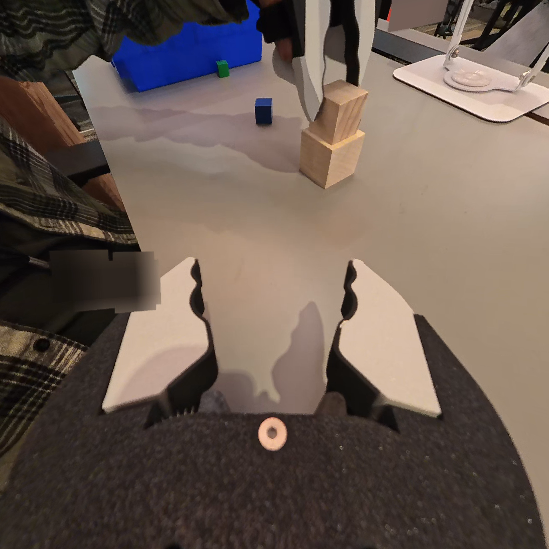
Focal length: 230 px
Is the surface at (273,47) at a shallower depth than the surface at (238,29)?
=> nope
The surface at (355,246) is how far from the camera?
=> approx. 24.1 cm
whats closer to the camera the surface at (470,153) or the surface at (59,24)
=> the surface at (59,24)
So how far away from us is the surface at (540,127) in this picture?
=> approx. 33.9 cm
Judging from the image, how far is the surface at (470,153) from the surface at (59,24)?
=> approx. 49.8 cm
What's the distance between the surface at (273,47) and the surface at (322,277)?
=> approx. 62.3 cm
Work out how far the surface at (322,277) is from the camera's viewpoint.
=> approx. 22.3 cm
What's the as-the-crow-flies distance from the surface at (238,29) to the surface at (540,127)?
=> approx. 52.9 cm
